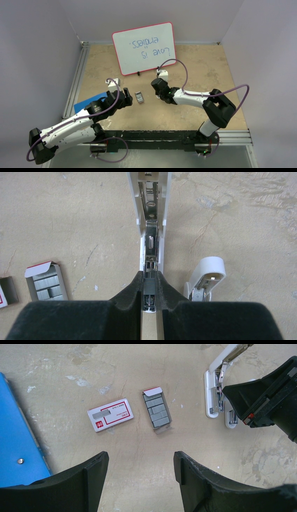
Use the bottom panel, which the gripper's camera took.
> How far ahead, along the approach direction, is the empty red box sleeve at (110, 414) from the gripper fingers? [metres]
0.104 metres forward.
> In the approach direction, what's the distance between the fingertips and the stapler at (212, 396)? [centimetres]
About 18.5 centimetres, forward only.
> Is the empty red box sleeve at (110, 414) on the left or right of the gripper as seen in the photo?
Pretty sure it's left.
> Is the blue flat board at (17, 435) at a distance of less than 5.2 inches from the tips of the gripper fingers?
no
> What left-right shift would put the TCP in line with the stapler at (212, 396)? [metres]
Best guess: 0.139 metres right.
